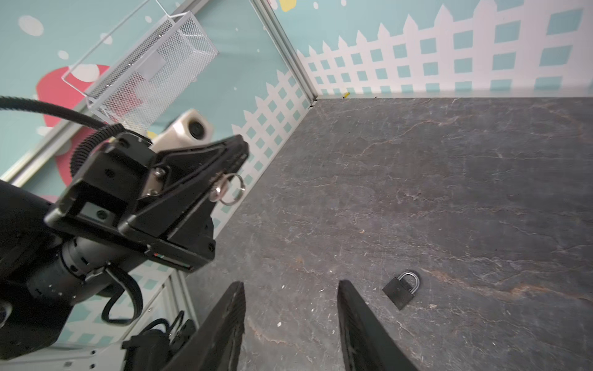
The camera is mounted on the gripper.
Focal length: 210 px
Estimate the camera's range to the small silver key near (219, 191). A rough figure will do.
roughly 14 centimetres
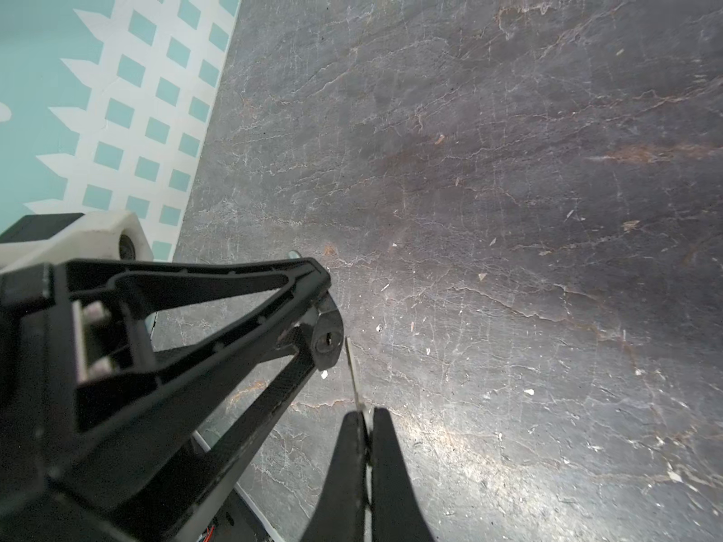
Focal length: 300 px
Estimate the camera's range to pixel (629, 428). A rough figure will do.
roughly 17 centimetres
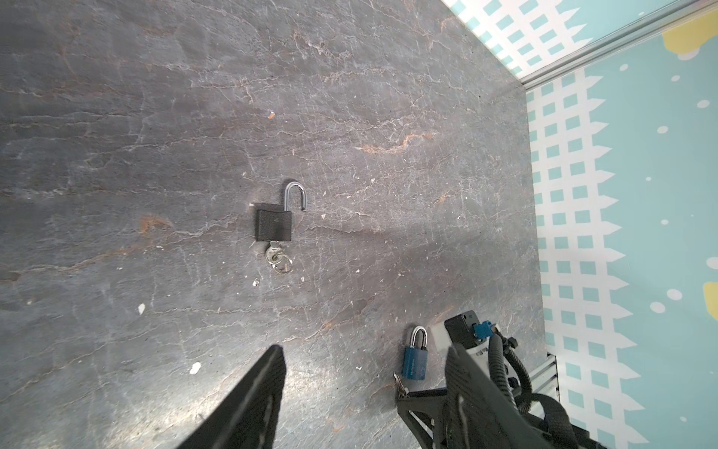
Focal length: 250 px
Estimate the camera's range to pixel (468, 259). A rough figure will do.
roughly 46 centimetres
